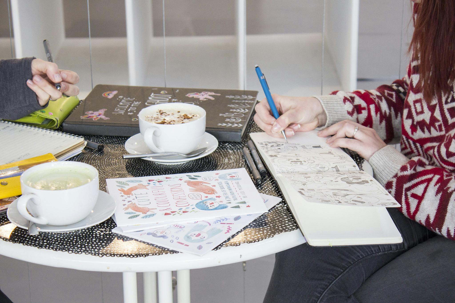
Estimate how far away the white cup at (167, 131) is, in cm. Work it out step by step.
Edges: (139, 126), (205, 126)
Real size across the line of sight ≈ 9.9 cm
Size in pixels = 205 - 139 = 66 px
Focal length ≈ 950 px
Distance from the camera = focal length * real size / size in pixels = 950 * 9.9 / 66 = 142.5 cm
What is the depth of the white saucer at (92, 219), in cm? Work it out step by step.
Edges: (7, 217), (115, 209)
Real size across the line of sight ≈ 14.1 cm
Size in pixels = sqrt((115 - 7)^2 + (217 - 209)^2) = 108 px
Distance from the camera = focal length * real size / size in pixels = 950 * 14.1 / 108 = 124.0 cm
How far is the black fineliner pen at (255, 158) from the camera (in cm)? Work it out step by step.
Edges: (248, 140), (265, 176)
Real size across the line of sight ≈ 6.1 cm
Size in pixels = sqrt((265 - 248)^2 + (176 - 140)^2) = 40 px
Distance from the camera = focal length * real size / size in pixels = 950 * 6.1 / 40 = 144.9 cm
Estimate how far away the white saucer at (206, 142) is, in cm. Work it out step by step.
Edges: (124, 146), (217, 146)
Real size across the line of sight ≈ 14.4 cm
Size in pixels = 217 - 124 = 93 px
Distance from the camera = focal length * real size / size in pixels = 950 * 14.4 / 93 = 147.1 cm
